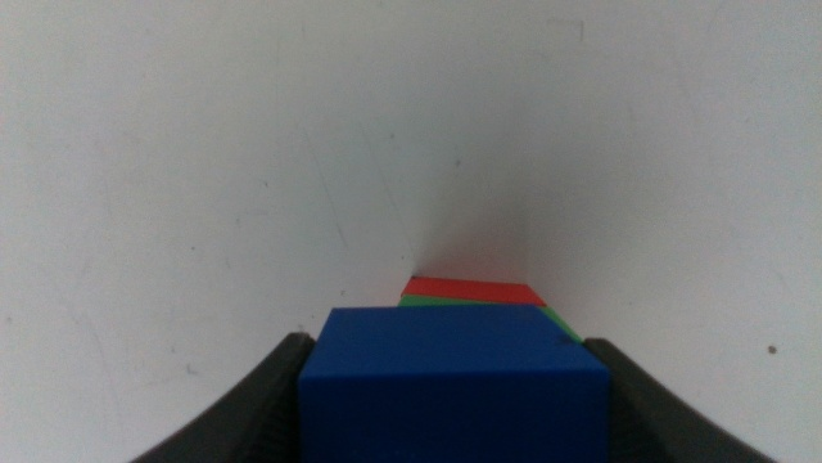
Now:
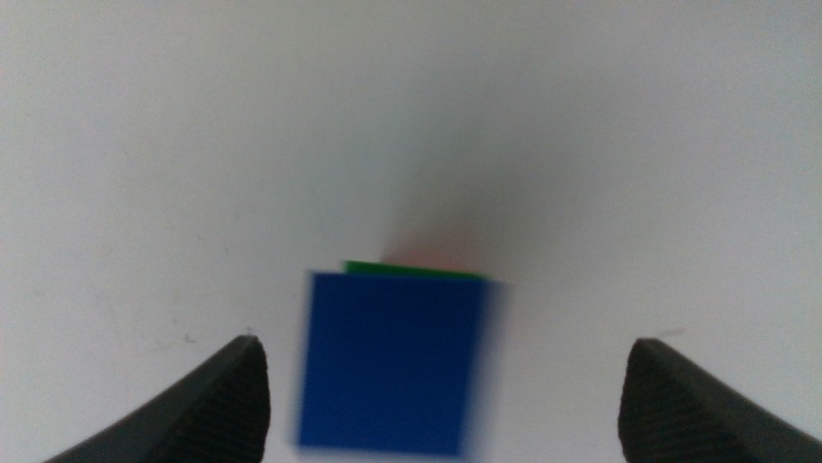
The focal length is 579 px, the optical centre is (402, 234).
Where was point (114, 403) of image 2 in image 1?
[109, 445]
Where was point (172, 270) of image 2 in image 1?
[165, 289]
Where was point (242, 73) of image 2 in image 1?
[235, 42]
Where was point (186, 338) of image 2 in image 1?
[187, 369]
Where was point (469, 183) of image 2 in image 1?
[520, 174]
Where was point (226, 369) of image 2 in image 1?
on the gripper
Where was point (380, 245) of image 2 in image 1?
[413, 254]
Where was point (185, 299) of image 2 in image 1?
[183, 322]
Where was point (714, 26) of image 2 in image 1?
out of view
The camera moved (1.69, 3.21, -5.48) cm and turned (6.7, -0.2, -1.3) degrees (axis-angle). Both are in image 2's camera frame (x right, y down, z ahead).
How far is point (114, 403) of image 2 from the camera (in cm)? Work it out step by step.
Same point in image 1: (109, 445)
Lens distortion: small
Without the rotation = (109, 445) rotated by (-6.7, 0.2, 1.3) degrees = (91, 518)
Shift in y = 518 - 403 = 115 px
Pixels from centre = 518 - 234 = 284 px
Depth = (focal length * move down - pixels from centre * move ahead) / shift = (579 * 3.21 - 284 * (-5.48)) / 115 = (1858.59 - (-1556.32)) / 115 = 3414.91 / 115 = 29.7 cm
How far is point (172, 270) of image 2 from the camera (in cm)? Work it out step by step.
Same point in image 1: (165, 289)
Lens distortion: small
Without the rotation = (165, 289) rotated by (-6.7, 0.2, 1.3) degrees = (161, 353)
Shift in y = 353 - 270 = 83 px
Pixels from centre = 353 - 234 = 119 px
Depth = (focal length * move down - pixels from centre * move ahead) / shift = (579 * 3.21 - 119 * (-5.48)) / 83 = (1858.59 - (-652.12)) / 83 = 2510.71 / 83 = 30.2 cm
